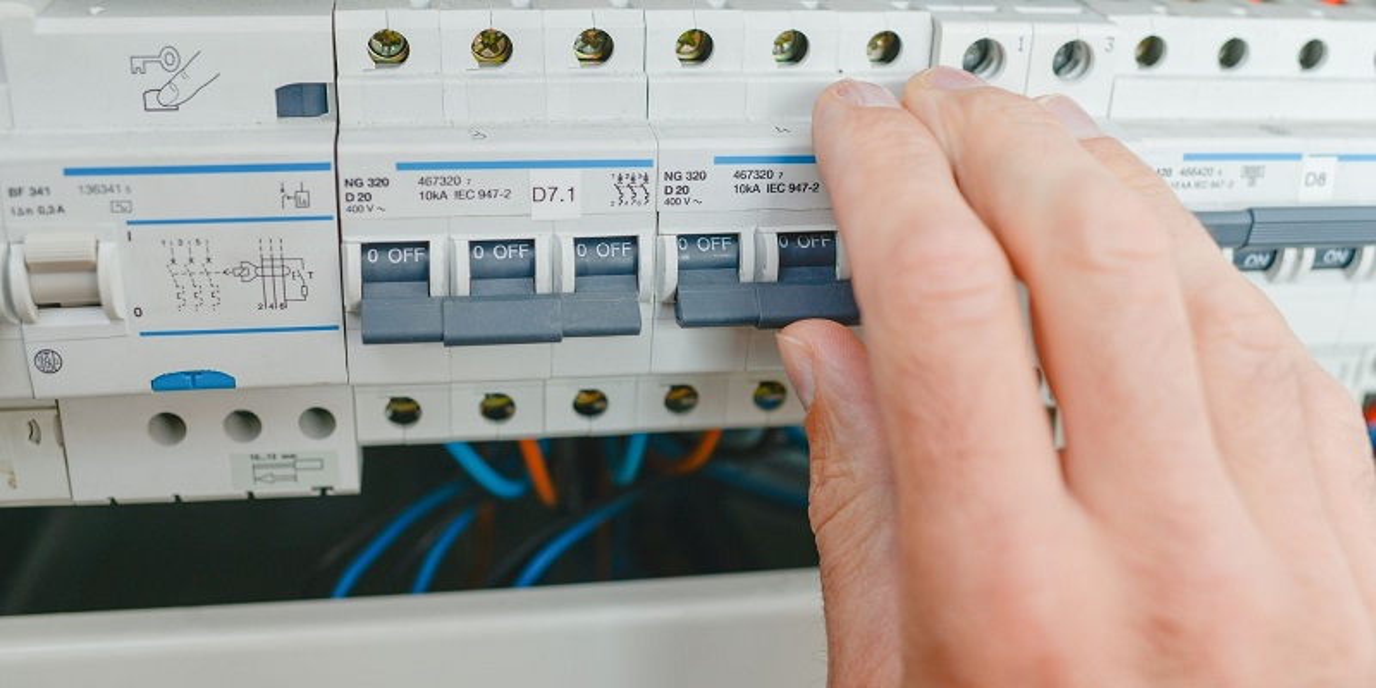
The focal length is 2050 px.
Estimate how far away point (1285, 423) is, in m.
0.256
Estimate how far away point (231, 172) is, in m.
0.269
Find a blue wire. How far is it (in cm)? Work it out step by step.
Location: (571, 539)
Edge pixels: (513, 585), (642, 492)
Size in pixels = √((642 - 513)² + (585 - 492)²) = 159 px
Actual size ≈ 2.9 cm
Depth = focal length · actual size / size in pixels = 2050 · 2.9 / 159 = 37.4 cm
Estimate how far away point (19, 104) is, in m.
0.271
